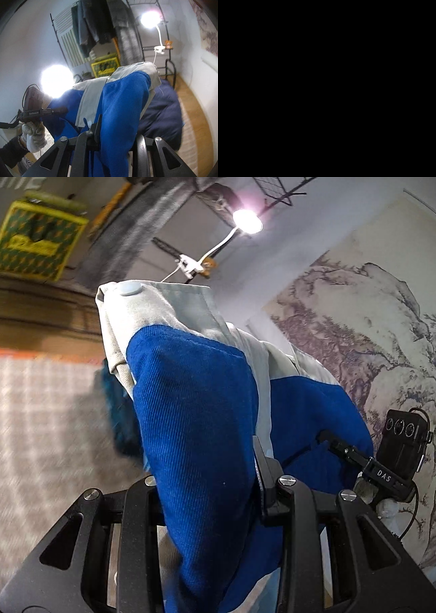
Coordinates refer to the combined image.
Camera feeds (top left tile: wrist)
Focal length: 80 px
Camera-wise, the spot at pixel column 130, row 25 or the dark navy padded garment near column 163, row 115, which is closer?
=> The dark navy padded garment near column 163, row 115 is nearer.
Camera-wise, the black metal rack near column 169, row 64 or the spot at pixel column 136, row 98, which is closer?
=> The spot at pixel column 136, row 98 is nearer.
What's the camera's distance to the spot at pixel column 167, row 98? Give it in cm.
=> It's about 26.8 cm away.
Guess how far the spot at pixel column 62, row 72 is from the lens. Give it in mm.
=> It's about 729 mm away.
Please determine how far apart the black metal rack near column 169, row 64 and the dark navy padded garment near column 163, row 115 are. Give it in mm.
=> About 1114 mm.
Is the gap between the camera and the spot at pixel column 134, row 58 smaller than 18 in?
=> no
